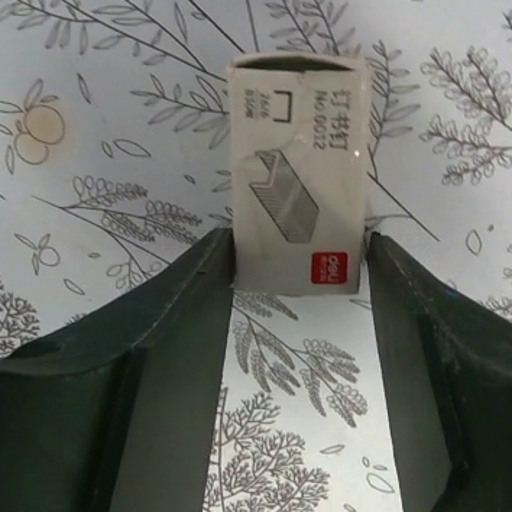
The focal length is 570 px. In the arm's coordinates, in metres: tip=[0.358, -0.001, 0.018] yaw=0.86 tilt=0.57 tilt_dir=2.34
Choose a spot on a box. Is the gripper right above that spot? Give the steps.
Box: at (300, 106)
Going straight down, the gripper lands at: (301, 245)
Error right in the image ≈ -0.002 m
Error up in the image ≈ 0.041 m
Image right, in the arm's axes = (cos(yaw), sin(yaw)) = (cos(0.86), sin(0.86)) = (0.652, 0.758)
Image up, in the arm's axes = (-sin(yaw), cos(yaw)) = (-0.758, 0.652)
Move = error right × image right + error up × image up = -0.002 × (0.652, 0.758) + 0.041 × (-0.758, 0.652) = (-0.032, 0.025) m
Goal = tip + move = (0.358, -0.001) + (-0.032, 0.025) = (0.326, 0.024) m
Length of the move = √((-0.032)² + 0.025²) = 0.041 m
Lined up (within 0.02 m)? 0.041 ≥ 0.02, so no
